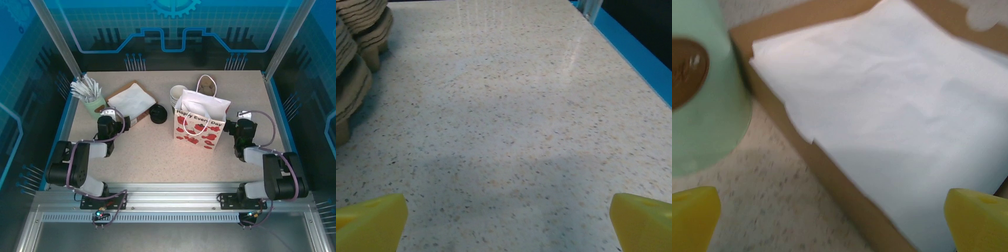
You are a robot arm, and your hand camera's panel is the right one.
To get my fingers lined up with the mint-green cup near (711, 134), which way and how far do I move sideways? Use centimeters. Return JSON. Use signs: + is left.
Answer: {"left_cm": 8.0}
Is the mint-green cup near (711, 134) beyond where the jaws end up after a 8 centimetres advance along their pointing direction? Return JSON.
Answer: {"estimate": false}
